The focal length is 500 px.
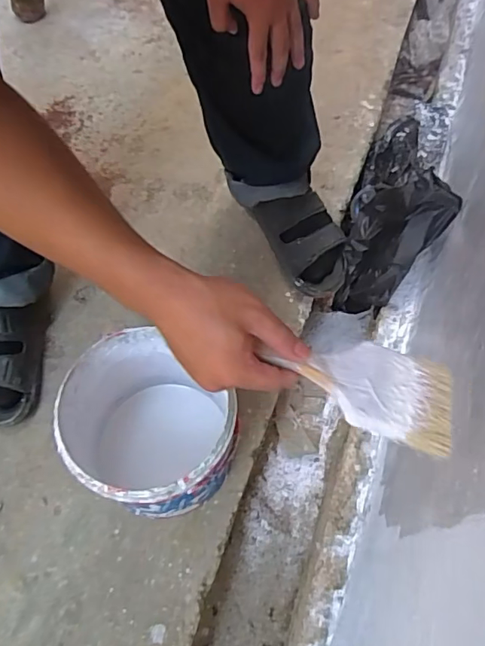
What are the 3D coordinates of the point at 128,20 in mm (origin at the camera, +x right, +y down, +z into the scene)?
(-273, -724, 1198)

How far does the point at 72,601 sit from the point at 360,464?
397 millimetres

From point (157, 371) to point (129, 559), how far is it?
9.28 inches

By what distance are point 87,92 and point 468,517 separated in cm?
107.1

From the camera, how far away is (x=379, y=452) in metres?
0.665

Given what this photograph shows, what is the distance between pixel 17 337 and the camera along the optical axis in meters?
0.707

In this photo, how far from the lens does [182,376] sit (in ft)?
2.317

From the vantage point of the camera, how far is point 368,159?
101.2cm

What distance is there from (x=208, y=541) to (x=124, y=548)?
106mm

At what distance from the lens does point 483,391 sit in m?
0.376

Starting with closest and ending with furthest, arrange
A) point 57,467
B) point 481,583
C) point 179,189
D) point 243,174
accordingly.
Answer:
point 481,583 → point 57,467 → point 243,174 → point 179,189

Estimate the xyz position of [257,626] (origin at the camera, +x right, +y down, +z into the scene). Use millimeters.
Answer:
(20, 419, 689)

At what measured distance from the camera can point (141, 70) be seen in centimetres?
109.2

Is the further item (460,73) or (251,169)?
(460,73)

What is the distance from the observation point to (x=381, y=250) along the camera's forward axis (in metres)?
0.758

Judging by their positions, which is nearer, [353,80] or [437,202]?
[437,202]

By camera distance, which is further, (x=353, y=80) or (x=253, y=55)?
(x=353, y=80)

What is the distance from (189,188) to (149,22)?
54.9 cm

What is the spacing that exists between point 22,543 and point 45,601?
76mm

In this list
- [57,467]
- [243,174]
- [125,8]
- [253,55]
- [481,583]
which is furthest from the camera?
[125,8]

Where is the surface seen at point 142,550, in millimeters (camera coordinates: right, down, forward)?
(-125, 285, 629)

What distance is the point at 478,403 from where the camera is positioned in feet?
1.245

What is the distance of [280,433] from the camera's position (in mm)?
809
